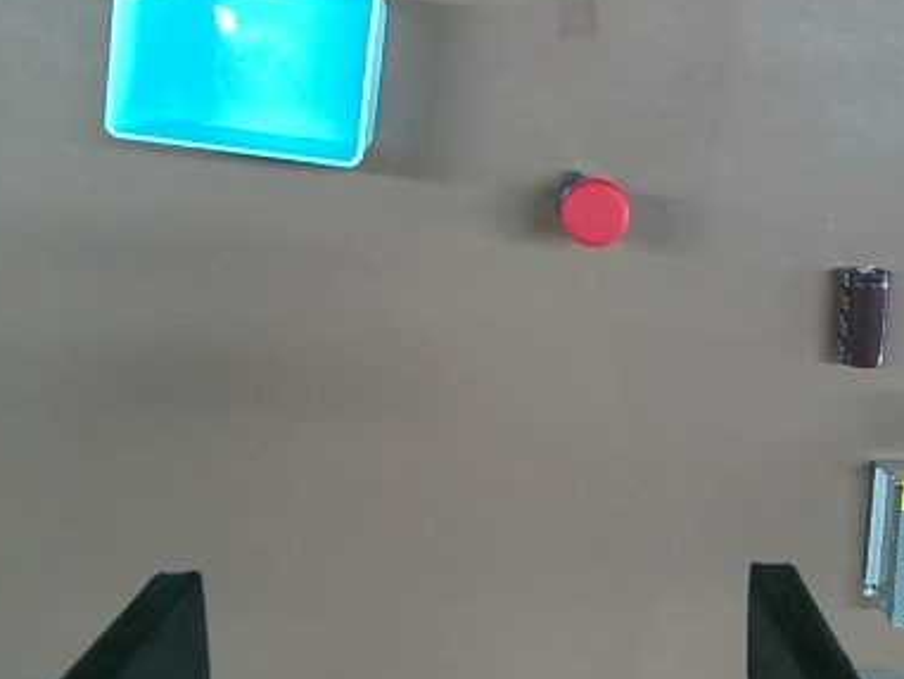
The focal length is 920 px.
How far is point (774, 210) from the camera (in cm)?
59.7
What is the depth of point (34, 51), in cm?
57.6
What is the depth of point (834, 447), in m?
0.622
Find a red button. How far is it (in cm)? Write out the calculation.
Pixel: (594, 207)
Edge pixels: (561, 212), (629, 212)
Size in the image = 629 - 561 = 68 px
Real size ≈ 3.9 cm
Distance from the camera = focal length * real size / size in the image = 920 * 3.9 / 68 = 52.8 cm
